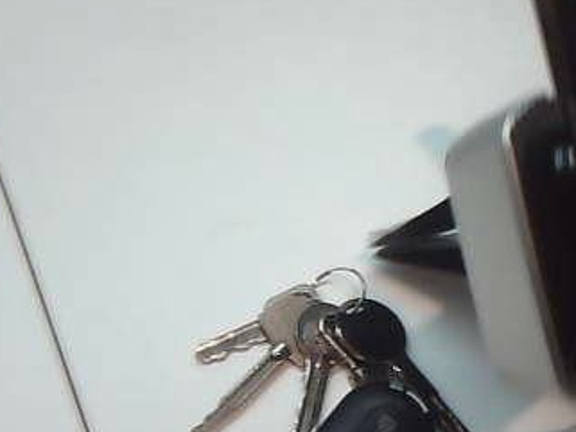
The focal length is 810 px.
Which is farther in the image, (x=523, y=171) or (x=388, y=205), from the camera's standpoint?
(x=388, y=205)

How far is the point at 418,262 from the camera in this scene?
0.306 meters

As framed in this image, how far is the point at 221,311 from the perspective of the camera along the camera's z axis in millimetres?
302

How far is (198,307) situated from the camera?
0.995ft

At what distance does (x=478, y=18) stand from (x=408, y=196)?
11.8cm

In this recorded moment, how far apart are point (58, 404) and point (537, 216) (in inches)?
7.18

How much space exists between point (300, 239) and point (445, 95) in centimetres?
10.4

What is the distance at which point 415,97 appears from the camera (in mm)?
366

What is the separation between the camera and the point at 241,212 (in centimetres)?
32.7

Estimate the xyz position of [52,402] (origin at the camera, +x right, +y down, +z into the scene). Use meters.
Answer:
(-0.077, 0.062, 0.283)

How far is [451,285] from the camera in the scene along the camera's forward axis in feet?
1.019

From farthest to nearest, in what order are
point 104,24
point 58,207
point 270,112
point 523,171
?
point 104,24 > point 270,112 > point 58,207 > point 523,171

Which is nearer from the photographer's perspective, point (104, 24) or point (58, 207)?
point (58, 207)

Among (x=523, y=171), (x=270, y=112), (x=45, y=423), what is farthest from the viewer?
(x=270, y=112)

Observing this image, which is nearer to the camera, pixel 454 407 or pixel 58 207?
pixel 454 407

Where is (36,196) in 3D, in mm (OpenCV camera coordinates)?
(-95, -7, 329)

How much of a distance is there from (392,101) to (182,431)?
0.171m

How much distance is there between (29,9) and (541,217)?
28.8 centimetres

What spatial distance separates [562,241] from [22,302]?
202 millimetres

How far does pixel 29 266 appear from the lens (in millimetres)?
312

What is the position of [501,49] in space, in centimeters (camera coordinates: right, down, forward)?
(10.3, -8.1, 38.6)

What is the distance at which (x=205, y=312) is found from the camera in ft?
0.990

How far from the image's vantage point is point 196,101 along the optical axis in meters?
0.359
